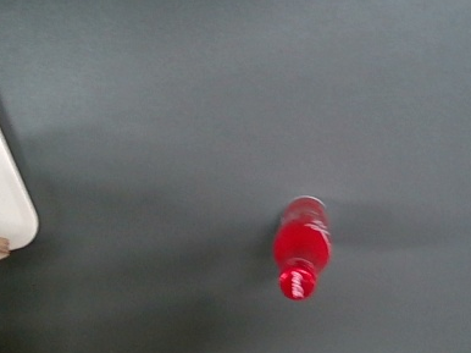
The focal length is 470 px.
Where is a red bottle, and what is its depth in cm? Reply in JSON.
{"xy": [302, 244], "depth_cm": 39.6}
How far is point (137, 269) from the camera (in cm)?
56.6
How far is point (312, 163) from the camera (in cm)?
51.7
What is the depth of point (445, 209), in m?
0.52
